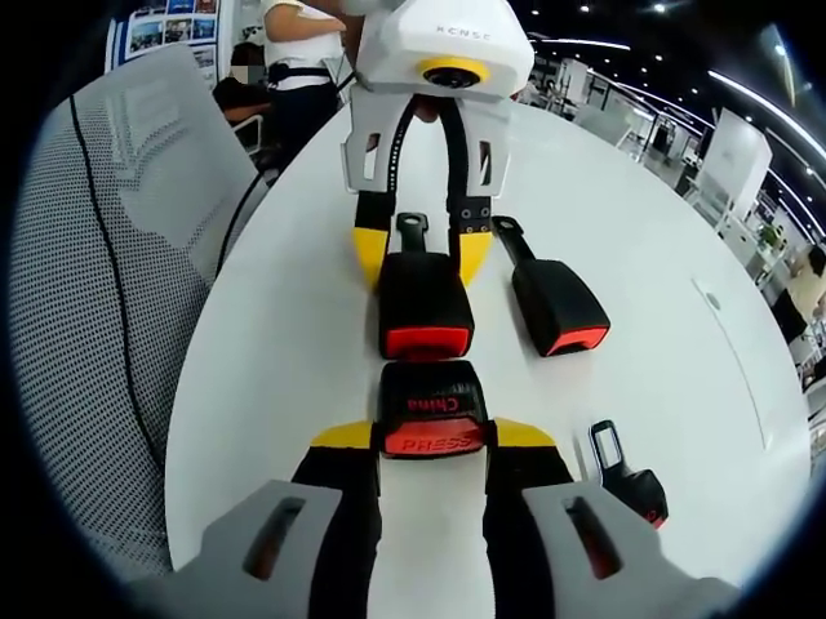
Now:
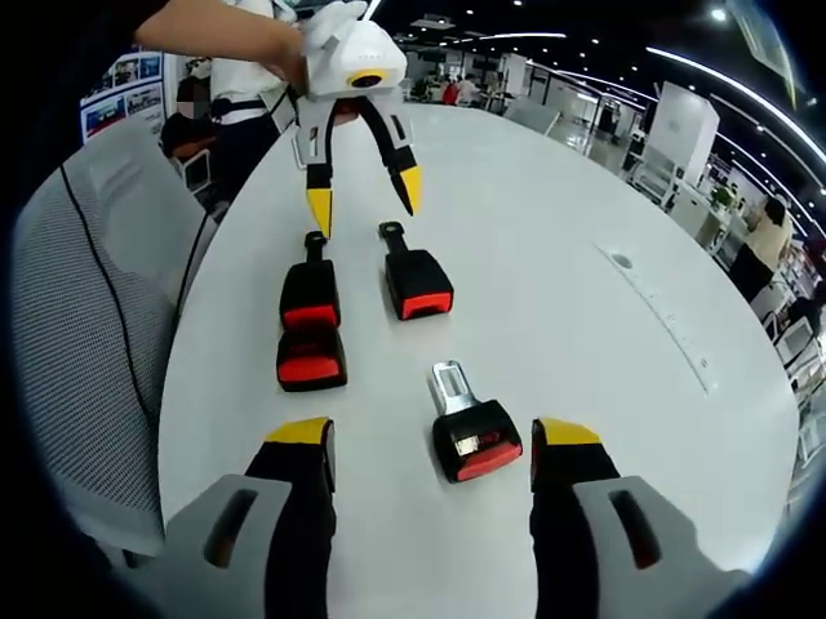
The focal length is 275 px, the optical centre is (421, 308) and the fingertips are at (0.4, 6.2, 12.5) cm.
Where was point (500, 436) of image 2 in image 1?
[656, 513]
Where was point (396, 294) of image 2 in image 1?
[545, 322]
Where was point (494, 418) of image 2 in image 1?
[651, 492]
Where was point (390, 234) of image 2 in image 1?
[506, 231]
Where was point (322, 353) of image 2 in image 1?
[464, 412]
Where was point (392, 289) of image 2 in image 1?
[531, 311]
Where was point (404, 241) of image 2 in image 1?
[526, 245]
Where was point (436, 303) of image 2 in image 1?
[587, 339]
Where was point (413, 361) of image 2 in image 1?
[559, 414]
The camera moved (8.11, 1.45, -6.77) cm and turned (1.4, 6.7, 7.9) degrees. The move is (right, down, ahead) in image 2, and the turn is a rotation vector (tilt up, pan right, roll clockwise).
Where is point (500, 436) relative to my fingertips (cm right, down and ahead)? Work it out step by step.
Same point in image 1: (656, 513)
Lens distortion: too large to triangulate
Estimated depth ≈ 15.1 cm
Right of the camera ≈ 4.8 cm
Down from the camera ≈ 7.8 cm
Offset = (right, down, depth) - fingertips = (4.8, 7.8, 15.1) - (0.4, 6.2, 12.5) = (4.4, 1.6, 2.6) cm
Between the fingers? no
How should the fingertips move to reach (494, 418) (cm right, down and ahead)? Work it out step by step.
Same point in image 1: (651, 492)
Lens distortion: too large to triangulate
Estimated depth ≈ 16.0 cm
Right of the camera ≈ 4.6 cm
Down from the camera ≈ 6.9 cm
Offset = (right, down, depth) - fingertips = (4.6, 6.9, 16.0) - (0.4, 6.2, 12.5) = (4.2, 0.7, 3.5) cm
Between the fingers? no
